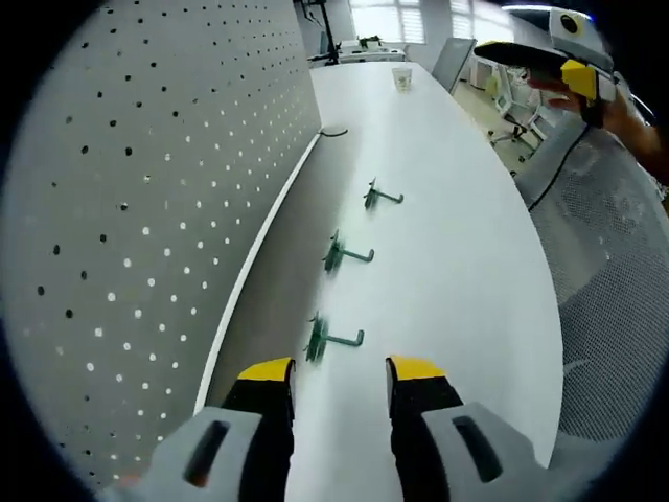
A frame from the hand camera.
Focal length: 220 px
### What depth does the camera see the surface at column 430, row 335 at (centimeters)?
16.6 centimeters

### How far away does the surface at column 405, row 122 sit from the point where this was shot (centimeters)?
39.5 centimeters

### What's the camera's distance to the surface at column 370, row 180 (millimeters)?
289 millimeters

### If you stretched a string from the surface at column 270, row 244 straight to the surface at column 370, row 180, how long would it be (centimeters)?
15.8 centimeters

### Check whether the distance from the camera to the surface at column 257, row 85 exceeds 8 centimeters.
Yes

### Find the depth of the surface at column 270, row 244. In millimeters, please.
251 millimeters

